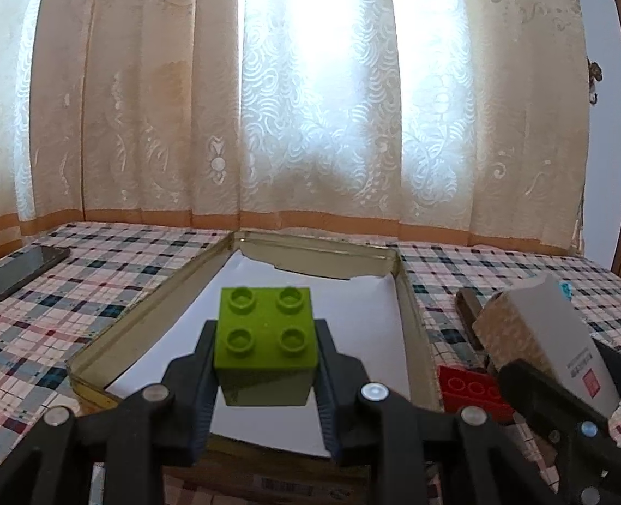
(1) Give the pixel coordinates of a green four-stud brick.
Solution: (266, 338)
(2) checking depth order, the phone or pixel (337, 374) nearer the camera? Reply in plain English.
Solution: Pretty sure it's pixel (337, 374).
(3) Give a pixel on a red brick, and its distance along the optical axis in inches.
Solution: (473, 390), 7.8 in
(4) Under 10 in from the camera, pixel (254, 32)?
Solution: No.
